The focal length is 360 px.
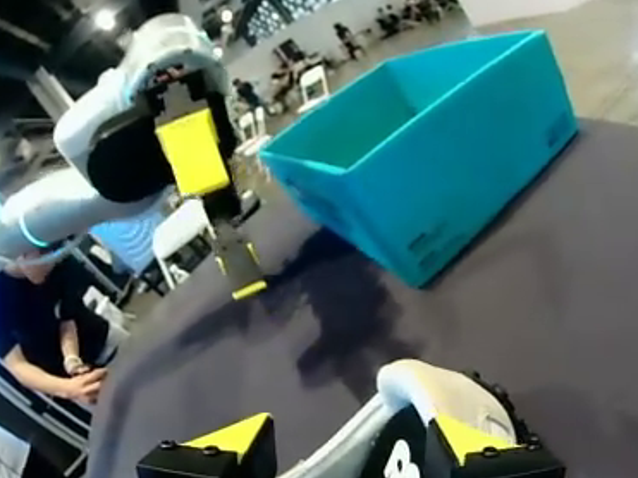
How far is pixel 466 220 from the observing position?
32.8 centimetres

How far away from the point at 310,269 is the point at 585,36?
3.998m

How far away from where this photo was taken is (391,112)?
0.651 metres

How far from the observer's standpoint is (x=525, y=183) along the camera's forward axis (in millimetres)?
344

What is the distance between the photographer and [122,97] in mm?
288

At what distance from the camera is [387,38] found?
6.195 meters

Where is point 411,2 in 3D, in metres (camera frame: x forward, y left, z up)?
(5.621, -1.590, 4.531)

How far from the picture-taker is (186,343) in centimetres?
57.4

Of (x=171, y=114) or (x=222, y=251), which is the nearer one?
(x=171, y=114)

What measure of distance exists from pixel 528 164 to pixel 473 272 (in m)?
0.146

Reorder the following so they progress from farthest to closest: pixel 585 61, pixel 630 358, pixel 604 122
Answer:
pixel 585 61 → pixel 604 122 → pixel 630 358

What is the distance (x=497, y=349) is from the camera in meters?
0.234

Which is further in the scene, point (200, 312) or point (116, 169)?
point (200, 312)

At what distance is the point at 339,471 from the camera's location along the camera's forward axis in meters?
0.161

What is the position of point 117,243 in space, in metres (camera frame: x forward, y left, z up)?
(2.980, 1.858, 0.013)

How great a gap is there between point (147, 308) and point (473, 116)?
4.170 m

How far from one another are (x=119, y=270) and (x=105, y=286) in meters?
0.582

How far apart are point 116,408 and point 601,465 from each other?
0.765 meters

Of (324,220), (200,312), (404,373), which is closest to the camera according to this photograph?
(404,373)

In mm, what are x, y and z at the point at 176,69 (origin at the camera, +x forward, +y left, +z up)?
(188, 86, 103)

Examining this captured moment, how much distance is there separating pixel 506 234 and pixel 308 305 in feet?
0.785

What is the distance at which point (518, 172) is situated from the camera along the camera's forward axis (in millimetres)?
336
